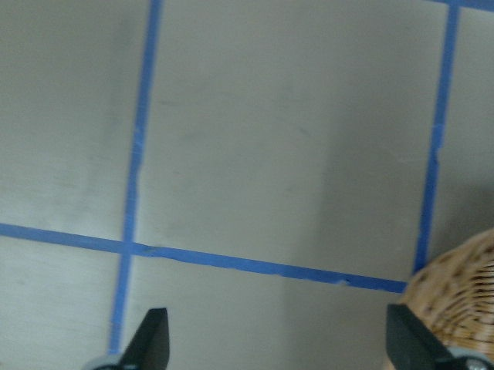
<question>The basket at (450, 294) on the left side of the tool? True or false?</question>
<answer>False.</answer>
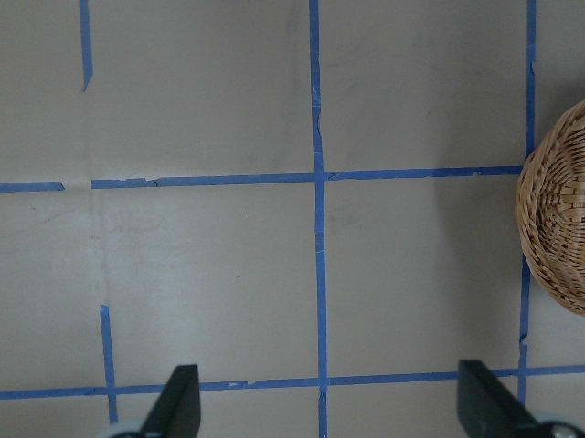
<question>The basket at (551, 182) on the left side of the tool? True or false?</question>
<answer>False.</answer>
